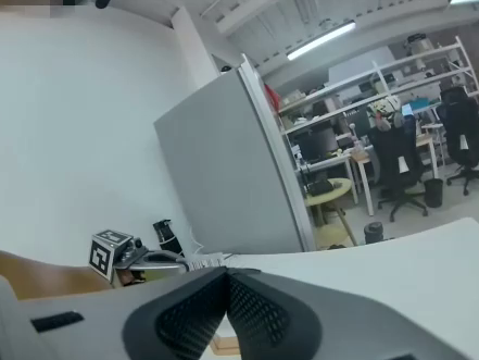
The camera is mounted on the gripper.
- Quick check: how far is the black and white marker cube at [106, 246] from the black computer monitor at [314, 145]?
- 293.8 cm.
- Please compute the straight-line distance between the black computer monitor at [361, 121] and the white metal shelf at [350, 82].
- 93.2 cm.
